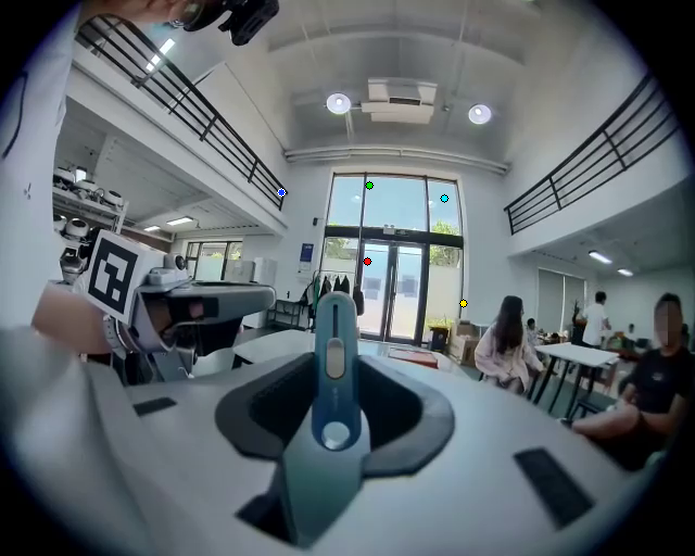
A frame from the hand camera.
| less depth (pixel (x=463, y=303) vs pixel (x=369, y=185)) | pixel (x=463, y=303) |
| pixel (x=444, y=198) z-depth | 366 centimeters |
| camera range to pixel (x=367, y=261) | 393 centimeters |
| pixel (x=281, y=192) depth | 396 centimeters |
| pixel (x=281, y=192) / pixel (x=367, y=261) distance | 291 centimeters |
